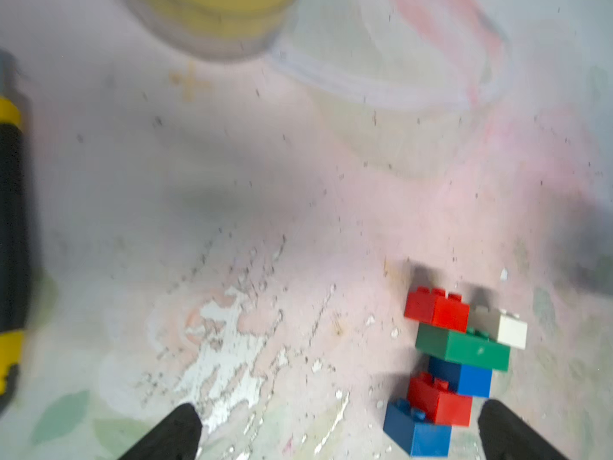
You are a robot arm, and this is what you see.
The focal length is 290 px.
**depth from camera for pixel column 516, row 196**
Around 26.1 centimetres.

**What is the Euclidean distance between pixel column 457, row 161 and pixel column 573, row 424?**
Around 28.0 centimetres.

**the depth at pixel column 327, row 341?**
Around 19.3 centimetres.

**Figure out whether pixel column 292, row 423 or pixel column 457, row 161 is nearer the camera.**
Pixel column 292, row 423.

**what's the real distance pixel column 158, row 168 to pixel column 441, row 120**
Around 21.6 centimetres.

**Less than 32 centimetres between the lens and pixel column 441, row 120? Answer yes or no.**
Yes.

